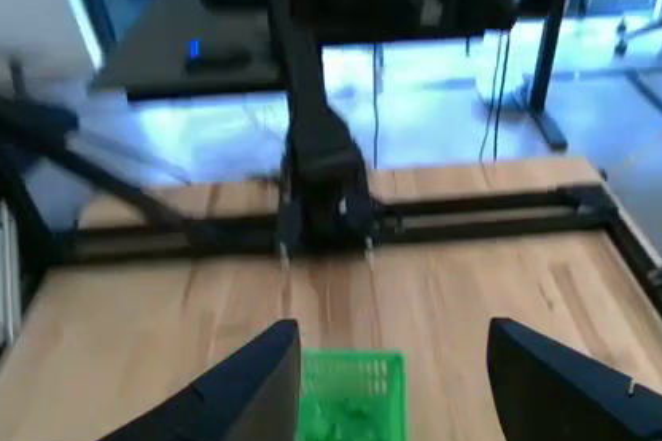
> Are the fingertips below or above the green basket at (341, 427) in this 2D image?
The fingertips appear above the green basket at (341, 427) in the 2D image.
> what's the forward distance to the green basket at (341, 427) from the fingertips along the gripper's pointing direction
It's 29.0 centimetres.
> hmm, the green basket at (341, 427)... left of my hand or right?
Left!
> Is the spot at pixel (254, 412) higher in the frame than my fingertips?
No.
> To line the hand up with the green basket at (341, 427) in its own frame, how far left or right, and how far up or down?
Move 2.3 centimetres to the left and 26.2 centimetres down.
